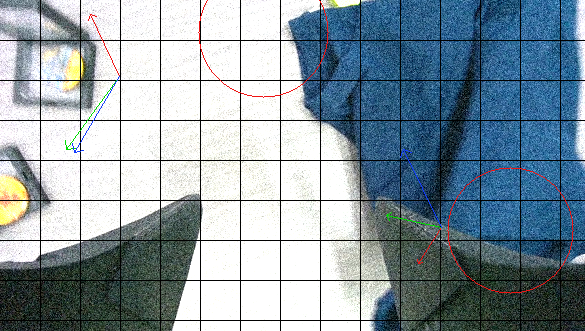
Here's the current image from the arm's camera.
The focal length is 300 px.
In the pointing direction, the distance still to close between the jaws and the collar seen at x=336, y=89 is 19cm.
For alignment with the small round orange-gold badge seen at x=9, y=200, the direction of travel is left.
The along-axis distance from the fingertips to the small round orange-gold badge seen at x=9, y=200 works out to 7cm.
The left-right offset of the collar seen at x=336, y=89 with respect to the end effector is 5cm to the right.
